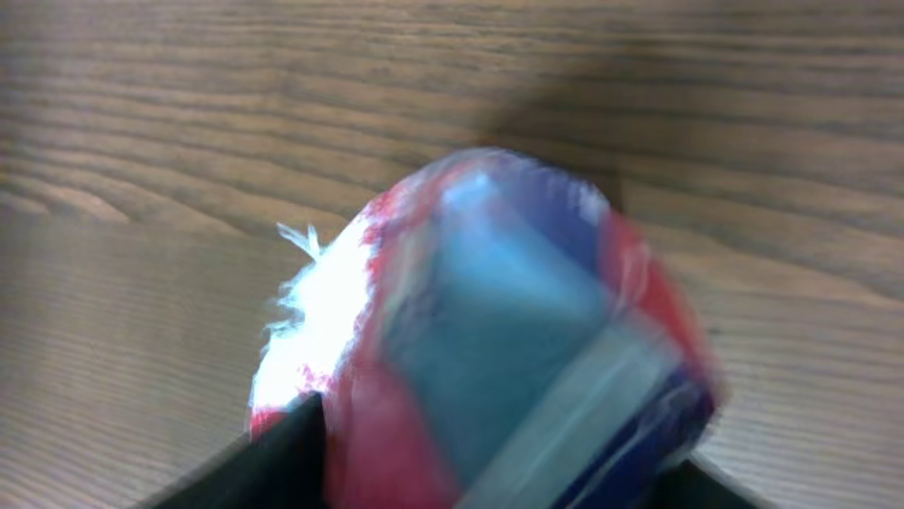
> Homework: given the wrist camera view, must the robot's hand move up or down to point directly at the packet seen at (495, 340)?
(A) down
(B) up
(B)
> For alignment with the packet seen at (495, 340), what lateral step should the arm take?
0.01 meters right.
